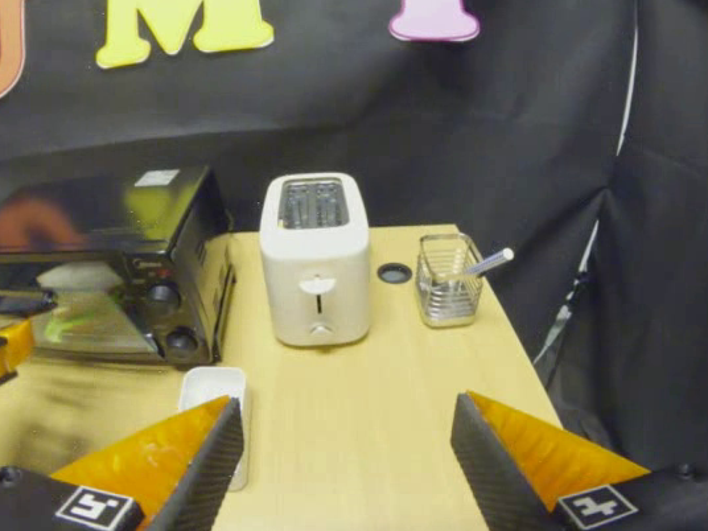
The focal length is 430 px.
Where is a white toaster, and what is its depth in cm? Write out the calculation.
Location: (311, 234)
Opposite edges: (262, 261), (368, 257)
Size in the image = √((368 - 262)² + (261 - 257)²) = 106 px
Physical size ≈ 11.1 cm
Distance from the camera = focal length · physical size / size in the image = 430 · 11.1 / 106 = 45.0 cm
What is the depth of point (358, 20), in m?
0.666
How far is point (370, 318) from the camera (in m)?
0.505
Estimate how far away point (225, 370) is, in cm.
43.0
